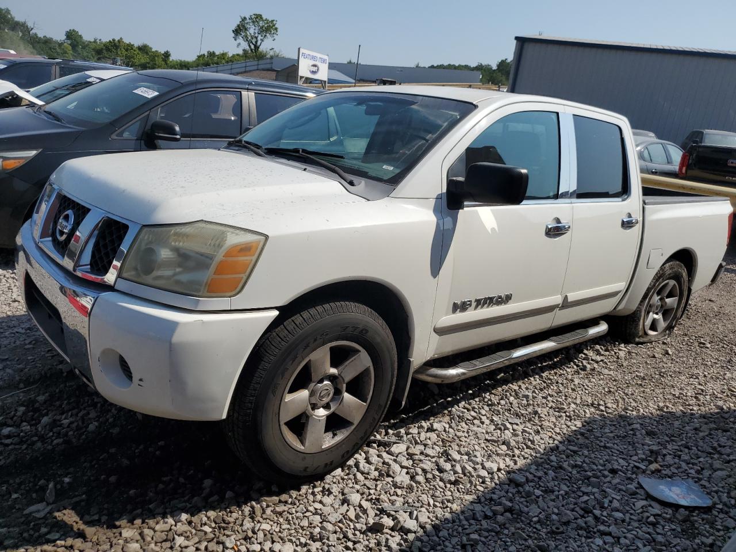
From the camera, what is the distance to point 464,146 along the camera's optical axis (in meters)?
3.09

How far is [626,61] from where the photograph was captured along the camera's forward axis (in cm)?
2417

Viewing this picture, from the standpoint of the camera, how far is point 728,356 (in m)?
5.12

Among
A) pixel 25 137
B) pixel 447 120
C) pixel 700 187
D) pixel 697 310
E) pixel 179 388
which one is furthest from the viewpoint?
pixel 700 187

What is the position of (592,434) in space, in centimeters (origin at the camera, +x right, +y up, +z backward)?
(130, -91, -359)

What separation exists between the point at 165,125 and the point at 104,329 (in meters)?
2.84

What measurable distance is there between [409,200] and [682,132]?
81.4ft

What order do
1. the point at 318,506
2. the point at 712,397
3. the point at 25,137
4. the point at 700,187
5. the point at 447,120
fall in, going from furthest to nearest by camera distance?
the point at 700,187, the point at 25,137, the point at 712,397, the point at 447,120, the point at 318,506

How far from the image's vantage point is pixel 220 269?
2.24 m

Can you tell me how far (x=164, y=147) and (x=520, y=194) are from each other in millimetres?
3727

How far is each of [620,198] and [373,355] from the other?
7.66 ft

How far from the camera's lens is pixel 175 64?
58.1 meters

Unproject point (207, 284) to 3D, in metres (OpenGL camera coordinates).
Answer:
(-0.58, -0.03, -2.23)

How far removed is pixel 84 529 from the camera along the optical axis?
237cm

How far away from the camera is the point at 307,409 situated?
2.62 meters

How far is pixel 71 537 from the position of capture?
232 centimetres

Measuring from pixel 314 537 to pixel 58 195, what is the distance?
1.90 meters

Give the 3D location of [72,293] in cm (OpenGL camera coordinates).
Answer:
(-114, -7, -240)

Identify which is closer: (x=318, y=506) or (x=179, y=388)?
(x=179, y=388)

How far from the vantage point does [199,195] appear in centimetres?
243

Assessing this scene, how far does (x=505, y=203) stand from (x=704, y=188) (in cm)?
722
